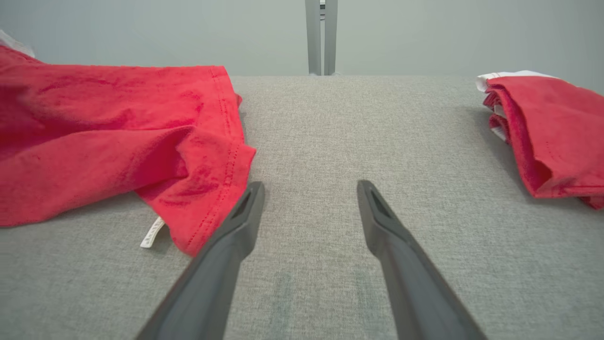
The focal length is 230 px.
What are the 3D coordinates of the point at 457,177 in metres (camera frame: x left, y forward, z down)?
(-0.135, 0.199, 0.007)

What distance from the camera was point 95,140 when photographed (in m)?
0.19

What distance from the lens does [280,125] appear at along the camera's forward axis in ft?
0.86

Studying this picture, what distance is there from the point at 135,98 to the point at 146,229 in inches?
5.87

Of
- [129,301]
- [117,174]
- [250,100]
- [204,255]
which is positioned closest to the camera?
[204,255]

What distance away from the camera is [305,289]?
145 millimetres

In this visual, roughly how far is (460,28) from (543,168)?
22.46 inches

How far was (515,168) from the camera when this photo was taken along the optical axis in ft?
0.67

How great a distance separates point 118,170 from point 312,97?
230 millimetres

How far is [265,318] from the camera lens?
136 millimetres

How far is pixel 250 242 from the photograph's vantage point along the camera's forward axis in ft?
0.28

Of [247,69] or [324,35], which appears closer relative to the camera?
[324,35]

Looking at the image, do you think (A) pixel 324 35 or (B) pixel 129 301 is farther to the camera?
(A) pixel 324 35

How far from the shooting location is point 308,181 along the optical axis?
203mm

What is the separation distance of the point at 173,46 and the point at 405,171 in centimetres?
75.0

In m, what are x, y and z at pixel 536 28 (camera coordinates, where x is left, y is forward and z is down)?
(-0.581, 0.538, -0.350)

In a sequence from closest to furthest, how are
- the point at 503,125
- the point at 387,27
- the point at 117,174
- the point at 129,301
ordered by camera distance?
the point at 129,301, the point at 117,174, the point at 503,125, the point at 387,27

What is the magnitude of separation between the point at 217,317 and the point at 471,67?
2.673 feet

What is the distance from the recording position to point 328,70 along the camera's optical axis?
68.3 cm

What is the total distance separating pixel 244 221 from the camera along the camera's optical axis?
0.274ft

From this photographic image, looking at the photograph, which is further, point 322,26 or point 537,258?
point 322,26

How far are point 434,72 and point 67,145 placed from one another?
0.78m

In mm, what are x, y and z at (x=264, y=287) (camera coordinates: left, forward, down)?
(23, 147, 75)
